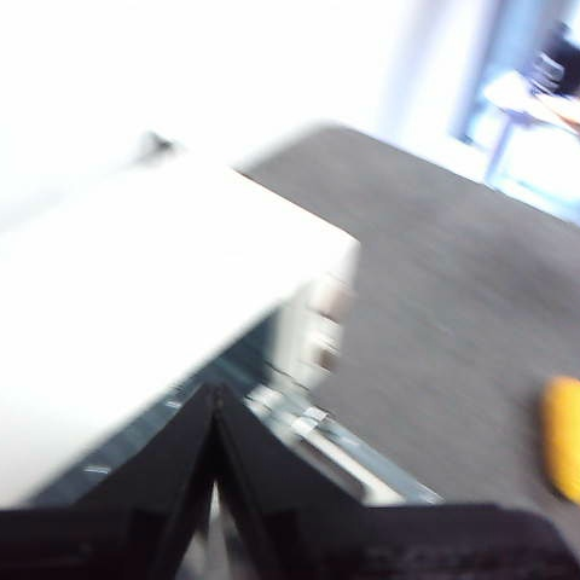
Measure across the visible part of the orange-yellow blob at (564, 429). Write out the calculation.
Physical size ≈ 12.8 cm
Edges: (564, 376), (564, 498)
Size in the image = 498 - 376 = 122 px
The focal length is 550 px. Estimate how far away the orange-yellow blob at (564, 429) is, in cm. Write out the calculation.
Distance = focal length · physical size / size in the image = 550 · 12.8 / 122 = 57.7 cm
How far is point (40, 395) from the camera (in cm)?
36.0
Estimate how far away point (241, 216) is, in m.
0.50
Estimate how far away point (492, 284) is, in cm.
73.0
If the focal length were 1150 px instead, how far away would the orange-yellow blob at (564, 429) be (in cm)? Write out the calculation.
Distance = focal length · physical size / size in the image = 1150 · 12.8 / 122 = 120.7 cm
